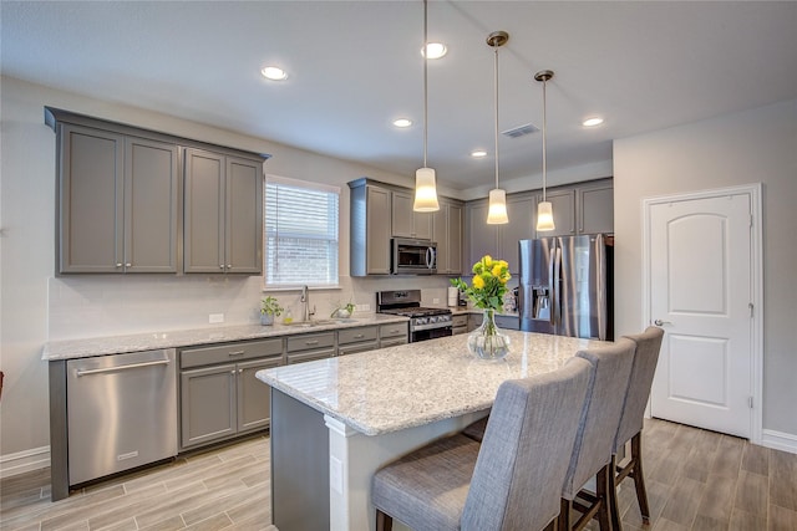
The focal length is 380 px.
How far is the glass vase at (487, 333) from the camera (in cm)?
218.8
